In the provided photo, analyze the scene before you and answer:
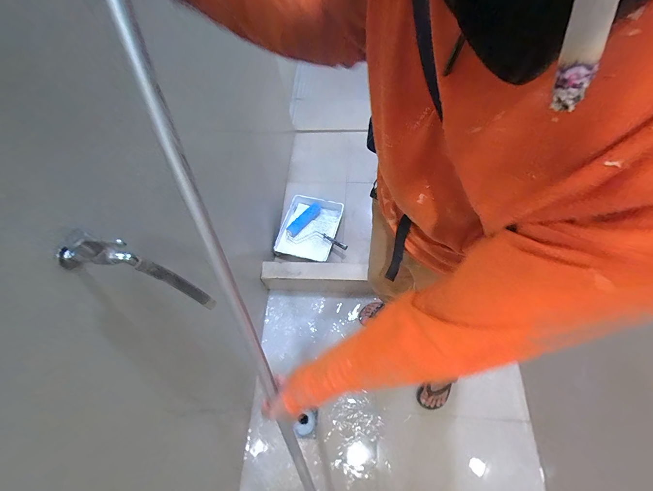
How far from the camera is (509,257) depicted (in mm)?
224

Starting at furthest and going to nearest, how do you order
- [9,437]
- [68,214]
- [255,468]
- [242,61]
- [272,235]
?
[272,235] > [242,61] > [255,468] > [9,437] > [68,214]

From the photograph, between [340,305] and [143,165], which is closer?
[143,165]

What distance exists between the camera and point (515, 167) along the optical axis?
21.1 centimetres

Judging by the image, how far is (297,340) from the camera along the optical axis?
1.31 m

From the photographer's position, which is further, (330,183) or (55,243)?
(330,183)

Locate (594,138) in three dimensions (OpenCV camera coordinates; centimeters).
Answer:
(14.8, -5.9, 16.0)

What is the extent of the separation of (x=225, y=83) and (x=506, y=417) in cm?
168.8

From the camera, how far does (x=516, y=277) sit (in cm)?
22.4

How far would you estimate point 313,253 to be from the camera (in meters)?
1.42

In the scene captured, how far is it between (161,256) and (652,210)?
28.70 inches

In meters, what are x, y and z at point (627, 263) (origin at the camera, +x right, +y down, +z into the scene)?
(0.170, 0.010, 0.164)

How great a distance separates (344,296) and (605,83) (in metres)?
1.29

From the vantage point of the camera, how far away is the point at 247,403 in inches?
46.60

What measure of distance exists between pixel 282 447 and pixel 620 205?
51.43 inches

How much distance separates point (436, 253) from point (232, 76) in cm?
114.3

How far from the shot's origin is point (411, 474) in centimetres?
107.8

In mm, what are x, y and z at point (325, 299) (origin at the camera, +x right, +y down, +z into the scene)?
(-6, 254, 1375)

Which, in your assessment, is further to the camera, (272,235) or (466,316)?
(272,235)

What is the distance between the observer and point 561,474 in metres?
0.90

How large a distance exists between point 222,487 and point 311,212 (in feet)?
3.93

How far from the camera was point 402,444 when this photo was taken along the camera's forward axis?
3.692 ft

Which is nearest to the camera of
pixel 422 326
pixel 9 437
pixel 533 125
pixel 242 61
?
pixel 533 125
